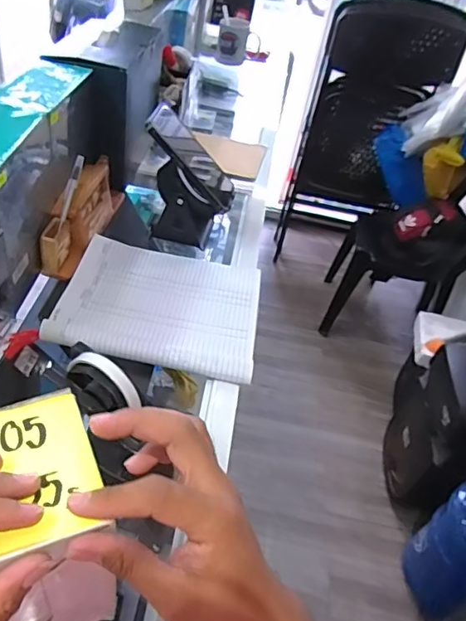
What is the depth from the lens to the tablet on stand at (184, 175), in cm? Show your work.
Edges: (168, 104), (175, 243)
Actual span across the view ~ 20.1 cm
Apparent span = sqrt((175 - 168)**2 + (243 - 104)**2) = 139 px
Focal length ~ 510 px
Depth = focal length * actual span / apparent span = 510 * 20.1 / 139 = 73.7 cm
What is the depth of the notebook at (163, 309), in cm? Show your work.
Edges: (39, 326), (253, 370)
Actual span across the view ~ 28.4 cm
Apparent span = sqrt((253 - 39)**2 + (370 - 326)**2) = 218 px
Depth = focal length * actual span / apparent span = 510 * 28.4 / 218 = 66.4 cm
